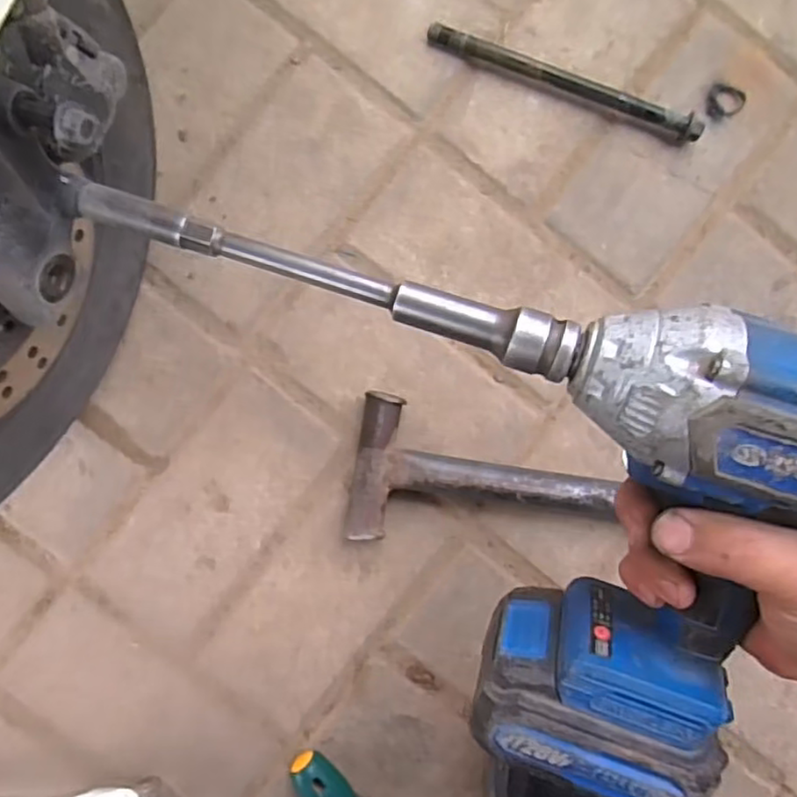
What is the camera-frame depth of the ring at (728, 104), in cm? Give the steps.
Opposite edges: (705, 101), (746, 101)
Actual span across the line of sight ≈ 2.9 cm
Span in pixels = 746 - 705 = 41 px
Focal length ≈ 660 px
Depth = focal length × actual span / span in pixels = 660 × 2.9 / 41 = 46.7 cm
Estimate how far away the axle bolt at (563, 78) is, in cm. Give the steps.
Opposite edges: (426, 35), (701, 133)
Actual span across the line of sight ≈ 20.2 cm
Span in pixels = √((701 - 426)² + (133 - 35)²) = 292 px
Depth = focal length × actual span / span in pixels = 660 × 20.2 / 292 = 45.7 cm
